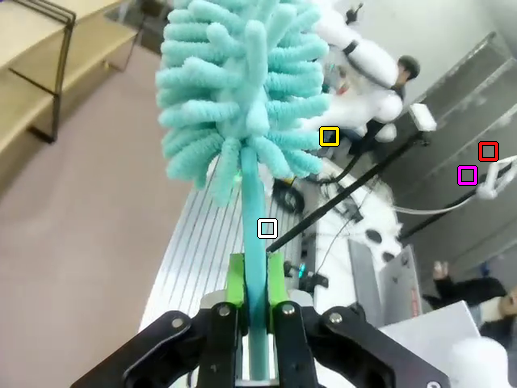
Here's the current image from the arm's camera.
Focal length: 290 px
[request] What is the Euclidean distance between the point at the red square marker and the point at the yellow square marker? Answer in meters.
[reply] 1.70
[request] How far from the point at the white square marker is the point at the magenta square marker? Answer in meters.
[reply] 2.49
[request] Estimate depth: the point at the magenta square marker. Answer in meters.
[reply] 2.44
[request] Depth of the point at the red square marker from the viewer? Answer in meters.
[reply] 2.27
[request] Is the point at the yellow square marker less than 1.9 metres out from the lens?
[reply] no
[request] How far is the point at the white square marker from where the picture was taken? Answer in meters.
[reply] 1.10
